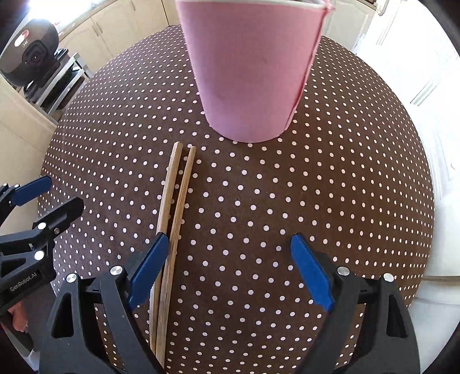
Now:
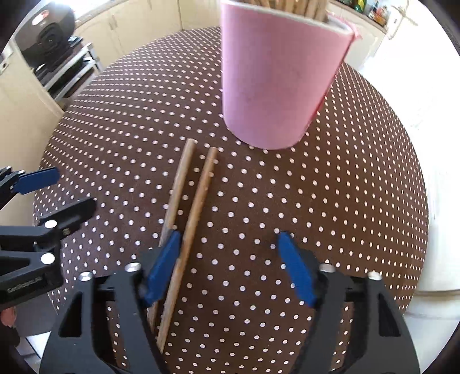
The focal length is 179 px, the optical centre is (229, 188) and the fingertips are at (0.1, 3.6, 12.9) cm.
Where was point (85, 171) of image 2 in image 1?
[80, 184]
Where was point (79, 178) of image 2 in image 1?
[75, 191]
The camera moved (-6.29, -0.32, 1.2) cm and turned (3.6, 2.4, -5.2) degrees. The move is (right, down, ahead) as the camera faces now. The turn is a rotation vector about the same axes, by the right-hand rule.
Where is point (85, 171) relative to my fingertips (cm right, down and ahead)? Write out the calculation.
In image 1: (80, 184)
Lens distortion: too large to triangulate
Estimated depth ≈ 11.3 cm
Right of the camera ≈ -12.1 cm
Down from the camera ≈ -1.4 cm
From the fingertips = (right, down, depth) - fingertips = (-12.1, -1.4, 11.3) - (0.1, 3.6, 12.9) = (-12.2, -5.0, -1.6) cm
Between the fingers? no
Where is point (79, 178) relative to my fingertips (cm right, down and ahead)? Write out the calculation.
In image 1: (75, 191)
Lens distortion: too large to triangulate
Estimated depth ≈ 11.1 cm
Right of the camera ≈ -12.8 cm
Down from the camera ≈ -0.9 cm
From the fingertips = (right, down, depth) - fingertips = (-12.8, -0.9, 11.1) - (0.1, 3.6, 12.9) = (-12.9, -4.5, -1.8) cm
Between the fingers? no
